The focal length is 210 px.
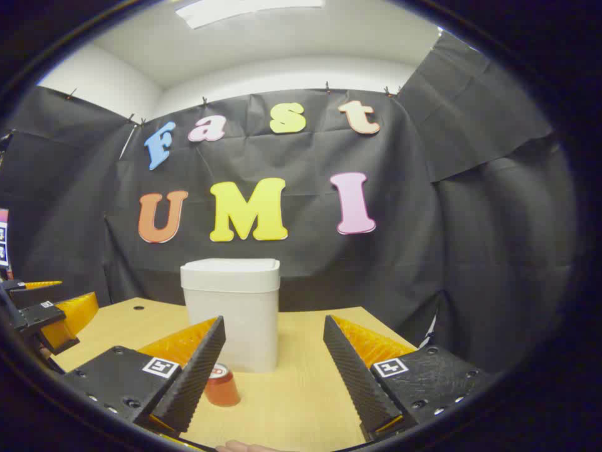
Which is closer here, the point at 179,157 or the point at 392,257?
the point at 392,257

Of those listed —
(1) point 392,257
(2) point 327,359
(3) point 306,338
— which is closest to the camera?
(2) point 327,359

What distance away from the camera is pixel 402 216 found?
81.8 cm

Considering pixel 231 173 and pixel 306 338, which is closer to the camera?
pixel 306 338

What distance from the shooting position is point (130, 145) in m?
0.870

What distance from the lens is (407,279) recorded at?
788 mm

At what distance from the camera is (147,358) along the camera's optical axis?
0.167ft

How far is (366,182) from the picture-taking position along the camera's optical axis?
2.760 feet

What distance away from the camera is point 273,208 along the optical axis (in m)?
0.859

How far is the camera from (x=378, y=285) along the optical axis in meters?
0.808

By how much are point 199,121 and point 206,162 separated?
37.6 centimetres

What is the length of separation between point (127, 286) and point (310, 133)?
138.5cm

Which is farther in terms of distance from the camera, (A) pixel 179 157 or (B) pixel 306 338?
(A) pixel 179 157

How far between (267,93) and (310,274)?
1184 millimetres

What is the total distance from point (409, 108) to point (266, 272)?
118.8cm

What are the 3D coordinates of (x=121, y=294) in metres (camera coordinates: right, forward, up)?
(-1.036, 0.742, -0.451)

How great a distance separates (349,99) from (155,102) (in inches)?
61.68

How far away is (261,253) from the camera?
835mm

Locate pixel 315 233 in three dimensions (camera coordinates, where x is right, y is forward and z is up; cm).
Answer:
(6.2, 83.4, -3.7)

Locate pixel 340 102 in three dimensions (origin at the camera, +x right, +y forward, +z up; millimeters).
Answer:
(249, 921, 793)

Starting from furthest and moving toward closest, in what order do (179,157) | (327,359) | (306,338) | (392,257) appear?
(179,157) → (392,257) → (306,338) → (327,359)

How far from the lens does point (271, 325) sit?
34.6cm

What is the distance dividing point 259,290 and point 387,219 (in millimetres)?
682
